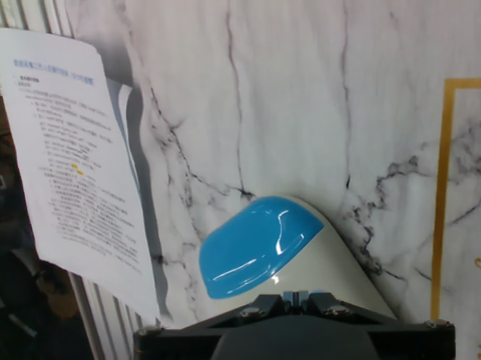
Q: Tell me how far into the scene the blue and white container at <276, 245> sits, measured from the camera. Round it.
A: 12in
